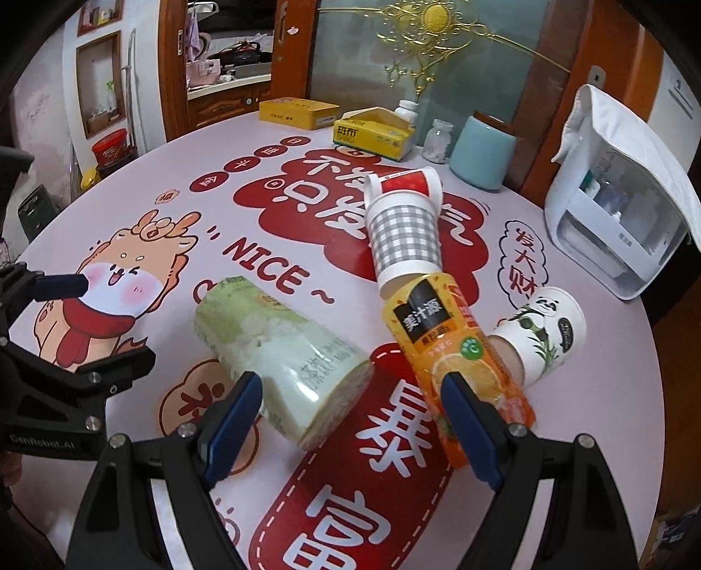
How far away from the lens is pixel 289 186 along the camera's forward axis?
33.7 cm

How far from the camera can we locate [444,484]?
0.487 feet

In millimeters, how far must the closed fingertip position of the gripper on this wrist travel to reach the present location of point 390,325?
68

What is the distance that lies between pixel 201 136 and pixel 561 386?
77.5 cm

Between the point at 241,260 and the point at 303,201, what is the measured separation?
122 millimetres

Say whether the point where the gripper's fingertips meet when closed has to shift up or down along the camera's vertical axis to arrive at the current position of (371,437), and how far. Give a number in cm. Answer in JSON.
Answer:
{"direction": "down", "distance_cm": 5.6}

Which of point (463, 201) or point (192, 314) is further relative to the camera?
point (463, 201)

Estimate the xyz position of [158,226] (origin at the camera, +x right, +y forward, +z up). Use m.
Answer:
(-0.243, 0.262, 0.095)

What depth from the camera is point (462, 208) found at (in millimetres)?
367

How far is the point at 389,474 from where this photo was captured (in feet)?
0.50

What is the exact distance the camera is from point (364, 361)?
0.442ft

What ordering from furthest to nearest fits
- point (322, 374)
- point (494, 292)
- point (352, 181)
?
point (352, 181)
point (494, 292)
point (322, 374)

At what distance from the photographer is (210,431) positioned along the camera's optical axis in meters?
0.07

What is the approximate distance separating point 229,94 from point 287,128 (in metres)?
1.10

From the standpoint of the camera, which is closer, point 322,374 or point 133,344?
point 322,374

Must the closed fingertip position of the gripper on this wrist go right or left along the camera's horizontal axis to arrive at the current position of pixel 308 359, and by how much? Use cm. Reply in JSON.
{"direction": "left", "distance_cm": 2.2}

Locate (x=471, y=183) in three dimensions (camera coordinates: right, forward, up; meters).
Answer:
(0.222, 0.428, 0.221)

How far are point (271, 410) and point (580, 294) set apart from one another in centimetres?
43.6

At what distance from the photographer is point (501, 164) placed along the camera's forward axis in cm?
38.4

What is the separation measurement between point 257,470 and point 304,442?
0.06 m

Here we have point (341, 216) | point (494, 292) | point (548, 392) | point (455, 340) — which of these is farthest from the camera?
point (341, 216)

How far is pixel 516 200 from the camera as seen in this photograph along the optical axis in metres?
0.44

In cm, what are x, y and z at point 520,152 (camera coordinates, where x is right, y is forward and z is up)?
(37.3, 43.7, 33.0)

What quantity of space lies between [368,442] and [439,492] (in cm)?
6.5

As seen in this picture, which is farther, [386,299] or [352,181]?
[352,181]

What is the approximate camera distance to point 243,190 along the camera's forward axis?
320 millimetres

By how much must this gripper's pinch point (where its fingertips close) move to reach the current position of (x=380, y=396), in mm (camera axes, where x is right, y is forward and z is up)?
(19, 56, -32)
